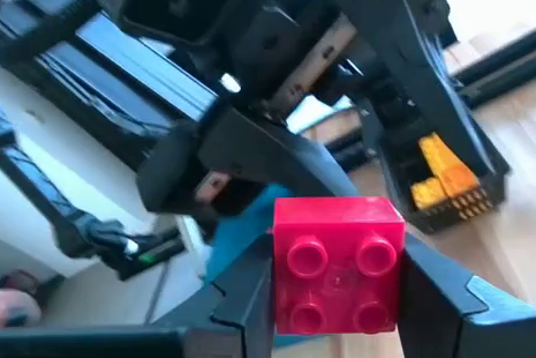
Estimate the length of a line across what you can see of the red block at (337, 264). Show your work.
True span ≈ 3.5 cm
Opposite edges: (337, 198), (339, 333)
Apparent span = √((339 − 337)² + (333 − 198)²) = 135 px
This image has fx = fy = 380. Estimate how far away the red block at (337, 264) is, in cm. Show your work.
Depth = focal length × true span / apparent span = 380 × 3.5 / 135 = 9.9 cm
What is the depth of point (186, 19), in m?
0.132
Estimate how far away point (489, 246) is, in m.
0.358
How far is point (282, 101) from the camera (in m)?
0.162
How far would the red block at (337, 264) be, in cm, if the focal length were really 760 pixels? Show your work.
Depth = focal length × true span / apparent span = 760 × 3.5 / 135 = 19.7 cm
